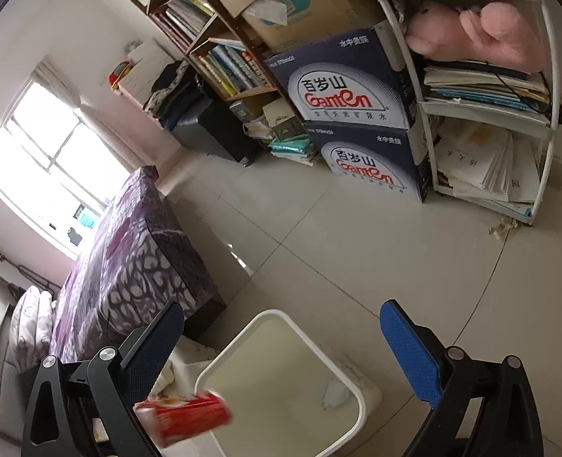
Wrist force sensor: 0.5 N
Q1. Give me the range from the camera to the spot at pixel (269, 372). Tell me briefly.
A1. Around 39.8cm.

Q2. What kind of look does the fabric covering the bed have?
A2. It is a dark purple fabric with a mottled, leafy-looking pattern.

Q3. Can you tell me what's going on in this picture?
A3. A gripper with blue-tipped jaws is over a pale plastic container on the floor of a cluttered bedroom, with a blurry red item by its left jaw.

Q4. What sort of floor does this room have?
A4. The floor is covered in large, pale grey tiles.

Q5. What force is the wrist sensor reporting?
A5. 0.5 N

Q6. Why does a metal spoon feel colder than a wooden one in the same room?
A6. Metal conducts heat away from your hand faster than wood does.

